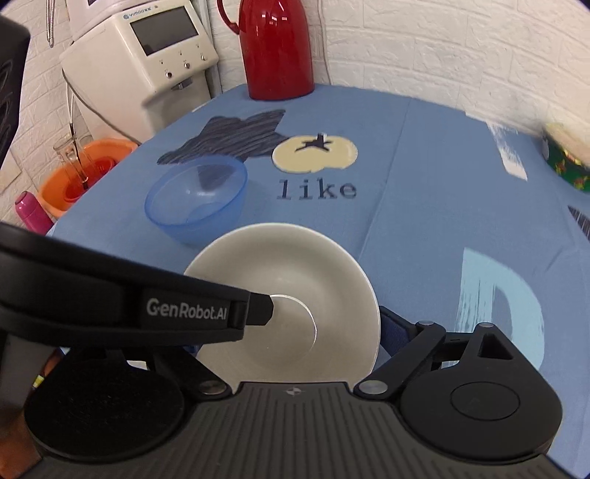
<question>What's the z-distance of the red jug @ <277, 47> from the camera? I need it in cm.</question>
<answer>40.7cm from the camera.</answer>
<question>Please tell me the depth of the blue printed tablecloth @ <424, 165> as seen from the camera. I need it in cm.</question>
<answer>It's 30.0cm away.</answer>
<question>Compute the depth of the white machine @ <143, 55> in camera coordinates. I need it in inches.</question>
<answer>I'd say 15.6in.</answer>
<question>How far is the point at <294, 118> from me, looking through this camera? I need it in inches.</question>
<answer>16.0in or so.</answer>
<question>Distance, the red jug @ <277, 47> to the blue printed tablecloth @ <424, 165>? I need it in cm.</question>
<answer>Around 33.5cm, point to point.</answer>
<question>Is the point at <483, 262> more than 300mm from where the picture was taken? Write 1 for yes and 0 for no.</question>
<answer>0</answer>
